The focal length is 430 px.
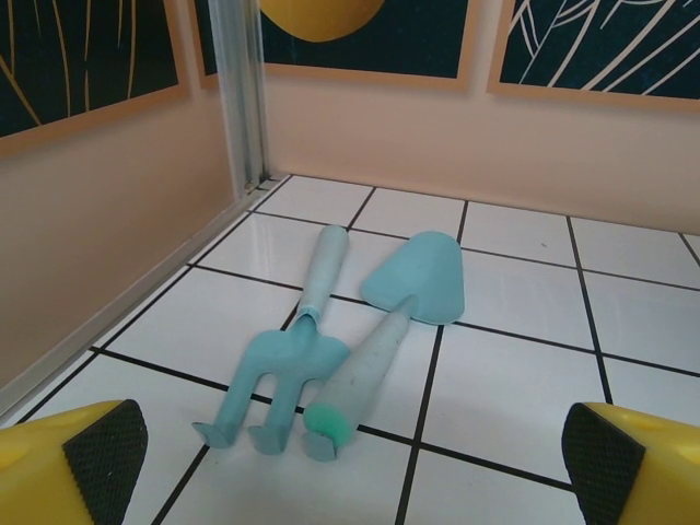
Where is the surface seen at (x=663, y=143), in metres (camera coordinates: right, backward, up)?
(0.300, -0.407, 0.115)

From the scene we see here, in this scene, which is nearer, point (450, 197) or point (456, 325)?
point (456, 325)

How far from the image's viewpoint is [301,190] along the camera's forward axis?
0.469 meters

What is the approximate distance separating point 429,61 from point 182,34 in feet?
0.792

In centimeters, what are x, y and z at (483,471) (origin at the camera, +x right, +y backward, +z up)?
(6.5, -20.7, -10.0)

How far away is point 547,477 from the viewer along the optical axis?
8.06 inches

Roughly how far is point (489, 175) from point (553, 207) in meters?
0.077

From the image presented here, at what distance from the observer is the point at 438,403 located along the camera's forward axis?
24.0 centimetres

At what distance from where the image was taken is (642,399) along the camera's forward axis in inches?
9.61

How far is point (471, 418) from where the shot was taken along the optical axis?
23.2cm

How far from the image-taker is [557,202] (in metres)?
0.462

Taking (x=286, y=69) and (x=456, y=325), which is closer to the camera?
(x=456, y=325)

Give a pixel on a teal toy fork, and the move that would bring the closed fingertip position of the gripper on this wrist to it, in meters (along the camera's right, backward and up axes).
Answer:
[290,350], offset (-0.036, -0.163, -0.016)

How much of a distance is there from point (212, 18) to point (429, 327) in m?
0.381

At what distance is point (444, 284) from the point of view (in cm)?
31.1

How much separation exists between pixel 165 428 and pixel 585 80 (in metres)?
0.446

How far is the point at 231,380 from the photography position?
0.250 metres

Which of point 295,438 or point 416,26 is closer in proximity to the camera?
point 295,438
